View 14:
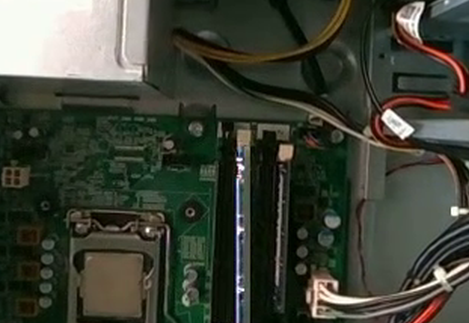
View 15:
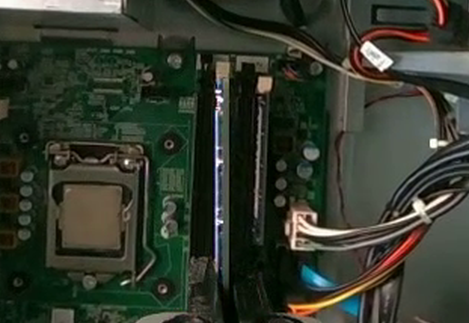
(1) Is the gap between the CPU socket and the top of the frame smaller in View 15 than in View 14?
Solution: yes
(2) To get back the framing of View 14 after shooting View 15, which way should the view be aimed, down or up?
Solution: up
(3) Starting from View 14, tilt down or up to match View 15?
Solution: down
